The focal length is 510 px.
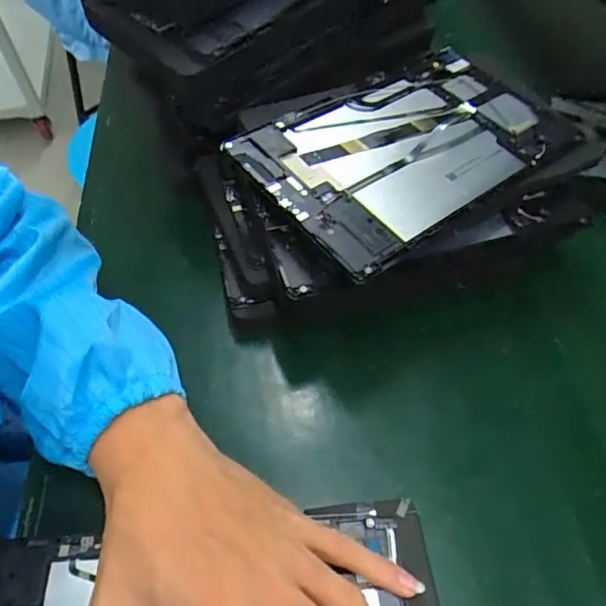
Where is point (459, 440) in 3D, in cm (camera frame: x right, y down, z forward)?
(11.1, 9.7, 35.8)

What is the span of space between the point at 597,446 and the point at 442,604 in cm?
15.4

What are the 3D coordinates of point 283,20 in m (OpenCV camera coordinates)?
(-0.015, -0.218, 0.392)

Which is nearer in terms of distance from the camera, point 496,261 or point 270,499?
point 270,499

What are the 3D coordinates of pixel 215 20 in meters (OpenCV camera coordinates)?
(-0.065, -0.209, 0.376)

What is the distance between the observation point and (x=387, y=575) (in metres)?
0.275

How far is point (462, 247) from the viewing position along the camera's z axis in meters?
0.368

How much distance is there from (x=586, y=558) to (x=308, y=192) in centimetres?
29.2

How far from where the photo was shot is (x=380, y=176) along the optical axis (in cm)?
35.8

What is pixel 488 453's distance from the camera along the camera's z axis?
35.4 centimetres

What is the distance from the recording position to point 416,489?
0.344 m

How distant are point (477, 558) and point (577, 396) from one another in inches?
5.46

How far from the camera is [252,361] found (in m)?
0.385

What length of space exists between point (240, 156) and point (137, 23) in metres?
0.140

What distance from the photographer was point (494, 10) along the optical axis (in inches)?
22.57

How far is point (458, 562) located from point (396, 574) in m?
0.067

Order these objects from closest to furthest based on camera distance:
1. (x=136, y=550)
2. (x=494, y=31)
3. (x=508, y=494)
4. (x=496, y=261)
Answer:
(x=136, y=550)
(x=508, y=494)
(x=496, y=261)
(x=494, y=31)

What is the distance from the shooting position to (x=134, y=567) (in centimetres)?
24.5

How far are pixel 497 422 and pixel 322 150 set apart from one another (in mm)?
233

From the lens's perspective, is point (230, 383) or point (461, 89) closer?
point (230, 383)

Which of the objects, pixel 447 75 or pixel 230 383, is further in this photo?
pixel 447 75

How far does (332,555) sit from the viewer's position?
27.5 centimetres

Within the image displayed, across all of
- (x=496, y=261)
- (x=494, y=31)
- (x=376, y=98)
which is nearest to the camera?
(x=496, y=261)
